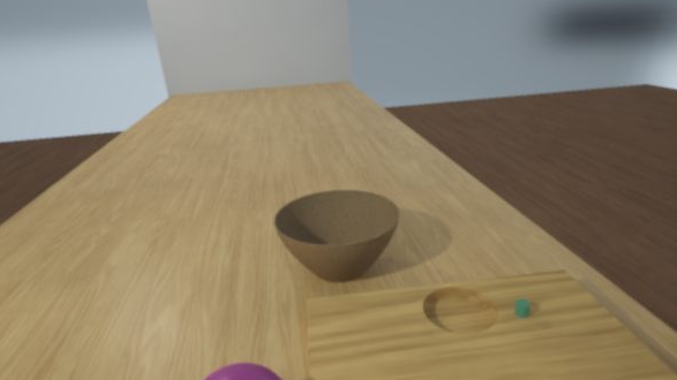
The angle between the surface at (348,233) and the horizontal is 55°.
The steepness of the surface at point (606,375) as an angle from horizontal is 0°.
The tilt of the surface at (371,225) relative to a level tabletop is 60°.
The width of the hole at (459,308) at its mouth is 5.0 centimetres.
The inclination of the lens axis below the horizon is 23°.
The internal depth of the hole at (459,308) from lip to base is 1.0 centimetres.
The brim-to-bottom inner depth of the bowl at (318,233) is 5.0 centimetres.
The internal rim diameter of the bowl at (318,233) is 10.6 centimetres.
